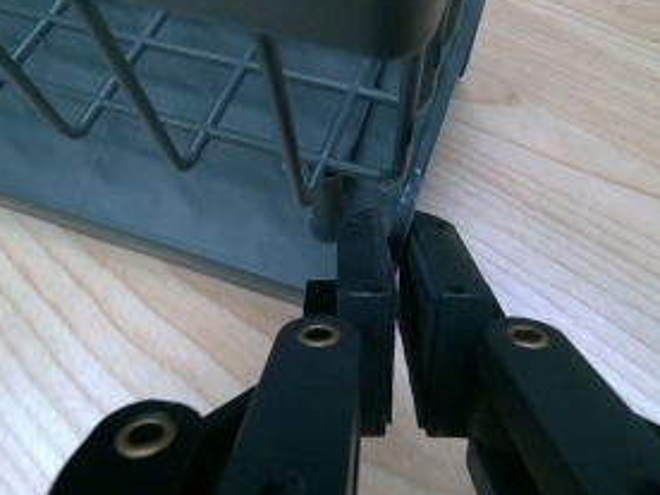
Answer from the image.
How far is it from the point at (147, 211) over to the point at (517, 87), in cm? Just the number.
12.5
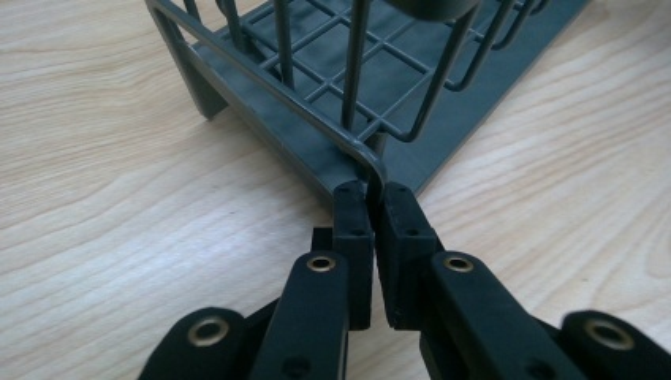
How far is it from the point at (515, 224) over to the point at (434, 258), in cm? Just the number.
8.5
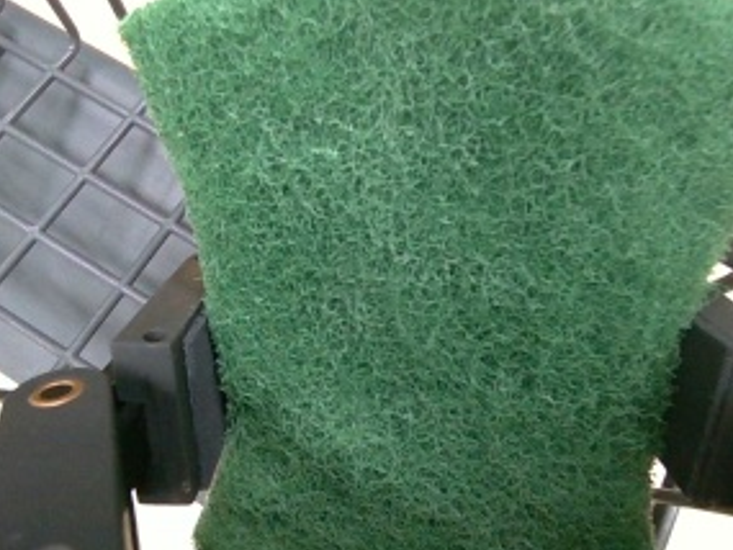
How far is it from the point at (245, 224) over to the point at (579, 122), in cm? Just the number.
4.0
